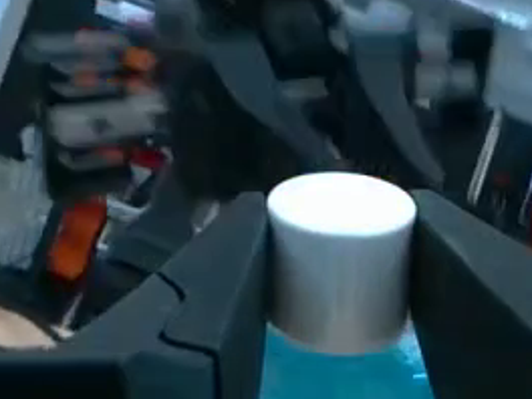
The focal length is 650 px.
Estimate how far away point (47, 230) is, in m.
2.447
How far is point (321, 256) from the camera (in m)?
0.091
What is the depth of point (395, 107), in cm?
21.5
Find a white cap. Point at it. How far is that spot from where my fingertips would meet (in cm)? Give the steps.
Where the fingertips would meet: at (334, 217), depth ≈ 10.9 cm
White cap: at (341, 214), depth ≈ 9.5 cm
Ahead = object depth − fingertip depth = 9.5 − 10.9 = -1.4 cm
Right of the fingertips ≈ 0.0 cm
Down from the fingertips ≈ -0.3 cm
Total distance = √(ahead² + right² + down²) = √((-1.4)² + 0.0² + (-0.3)²) = 1.4 cm
